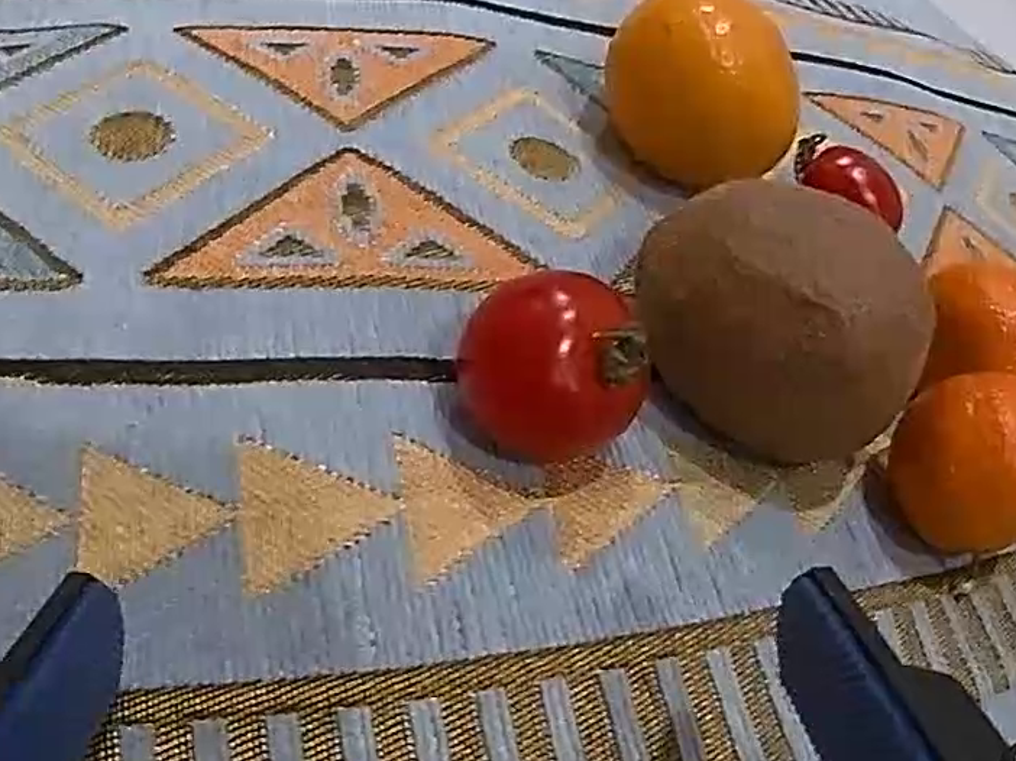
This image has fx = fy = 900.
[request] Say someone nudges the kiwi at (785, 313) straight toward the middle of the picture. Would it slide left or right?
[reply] left
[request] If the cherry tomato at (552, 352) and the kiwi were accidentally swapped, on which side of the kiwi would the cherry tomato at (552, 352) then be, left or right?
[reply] right
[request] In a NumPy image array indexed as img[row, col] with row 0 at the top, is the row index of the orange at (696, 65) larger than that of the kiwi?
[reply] no
